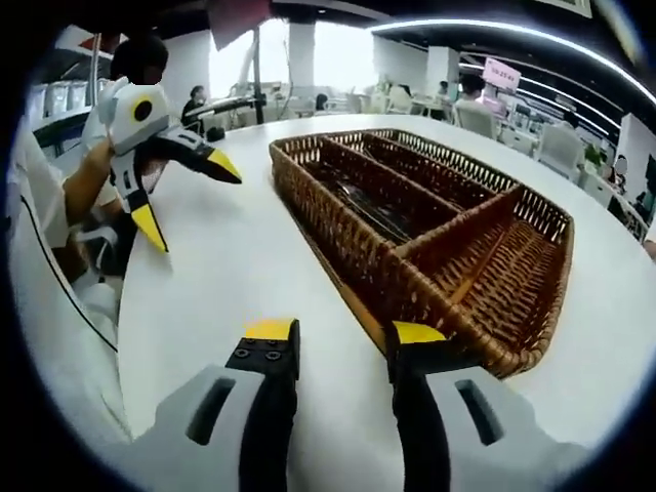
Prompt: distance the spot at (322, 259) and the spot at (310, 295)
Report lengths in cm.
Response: 4.1 centimeters

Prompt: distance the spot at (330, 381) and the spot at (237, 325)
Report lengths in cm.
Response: 7.7 centimeters

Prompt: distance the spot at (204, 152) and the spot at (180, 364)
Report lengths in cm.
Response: 22.3 centimeters

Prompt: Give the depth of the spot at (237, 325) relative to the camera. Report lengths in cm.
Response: 13.4 centimeters

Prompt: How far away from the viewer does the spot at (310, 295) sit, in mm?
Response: 163 millimeters

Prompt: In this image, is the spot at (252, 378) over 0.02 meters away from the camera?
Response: Yes

